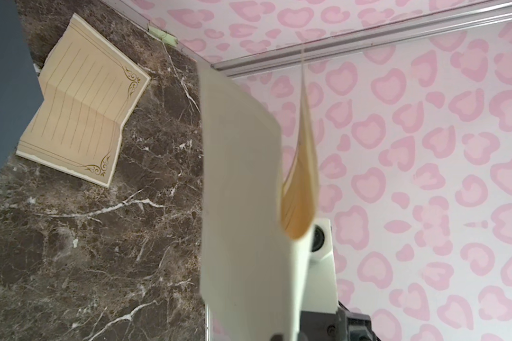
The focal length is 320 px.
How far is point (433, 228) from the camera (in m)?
0.63
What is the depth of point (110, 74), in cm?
47.0
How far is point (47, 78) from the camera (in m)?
0.40
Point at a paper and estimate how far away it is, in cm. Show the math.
Pixel: (93, 83)
Opposite edges: (59, 169), (107, 41)
Span in the image = sqrt((107 - 59)^2 + (169 - 41)^2) = 137 px
Actual span: about 18.1 cm
Distance from the camera = focal length * actual span / span in the image = 320 * 18.1 / 137 = 42.3 cm
